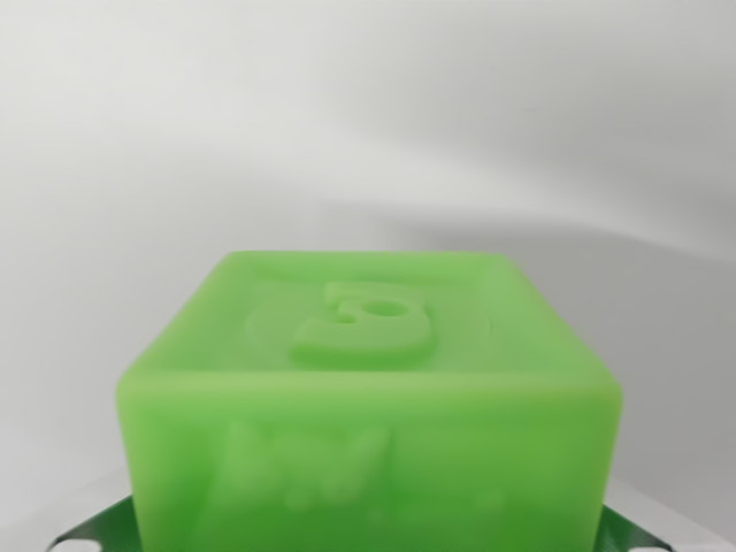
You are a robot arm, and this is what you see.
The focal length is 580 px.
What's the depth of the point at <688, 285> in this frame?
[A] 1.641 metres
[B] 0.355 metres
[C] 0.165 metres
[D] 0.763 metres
[C]
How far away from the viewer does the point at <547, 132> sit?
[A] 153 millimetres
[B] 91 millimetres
[A]
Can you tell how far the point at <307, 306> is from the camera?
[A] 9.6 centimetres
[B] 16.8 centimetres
[A]
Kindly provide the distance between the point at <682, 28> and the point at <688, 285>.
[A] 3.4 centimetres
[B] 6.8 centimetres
[B]
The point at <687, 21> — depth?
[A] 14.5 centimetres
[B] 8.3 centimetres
[A]
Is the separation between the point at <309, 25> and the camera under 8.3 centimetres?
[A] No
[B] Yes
[A]
